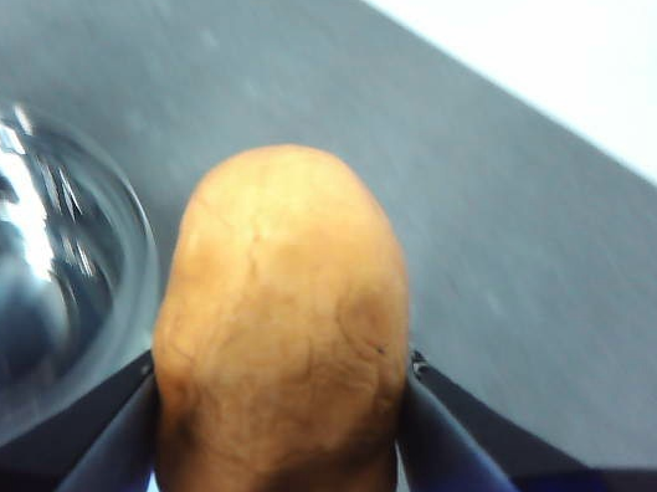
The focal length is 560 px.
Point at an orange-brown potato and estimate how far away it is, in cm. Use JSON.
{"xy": [282, 332], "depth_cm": 9.2}
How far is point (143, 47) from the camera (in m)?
0.57
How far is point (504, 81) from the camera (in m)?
0.67
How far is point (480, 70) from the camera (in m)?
0.67
